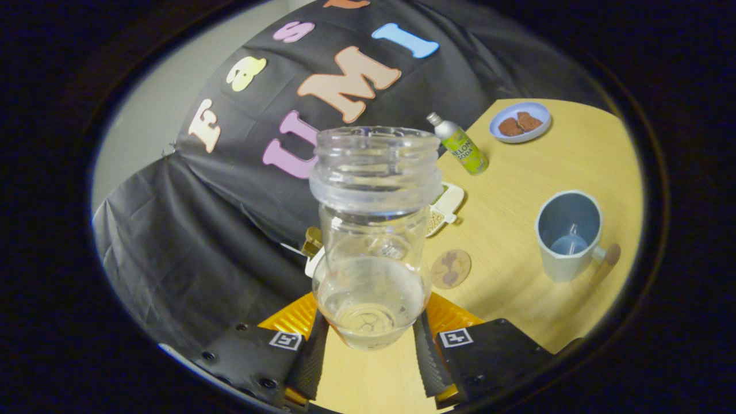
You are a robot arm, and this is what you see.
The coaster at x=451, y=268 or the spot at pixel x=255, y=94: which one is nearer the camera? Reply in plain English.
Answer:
Going with the coaster at x=451, y=268.
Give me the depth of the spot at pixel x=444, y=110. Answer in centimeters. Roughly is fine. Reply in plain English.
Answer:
About 59 cm.
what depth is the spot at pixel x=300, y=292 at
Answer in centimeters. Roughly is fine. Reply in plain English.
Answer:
I'd estimate 75 cm.
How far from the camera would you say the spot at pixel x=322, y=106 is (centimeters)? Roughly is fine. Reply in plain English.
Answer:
About 61 cm.
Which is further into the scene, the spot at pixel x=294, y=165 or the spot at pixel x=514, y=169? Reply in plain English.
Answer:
Farther: the spot at pixel x=294, y=165
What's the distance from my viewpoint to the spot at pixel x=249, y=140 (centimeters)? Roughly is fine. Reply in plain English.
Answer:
The spot at pixel x=249, y=140 sits about 67 cm away.
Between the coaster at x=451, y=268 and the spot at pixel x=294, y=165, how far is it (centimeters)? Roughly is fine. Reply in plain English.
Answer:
About 73 cm, straight-line.
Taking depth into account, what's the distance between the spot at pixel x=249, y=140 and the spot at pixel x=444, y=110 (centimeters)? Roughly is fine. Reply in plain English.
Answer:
Around 86 cm, point to point.
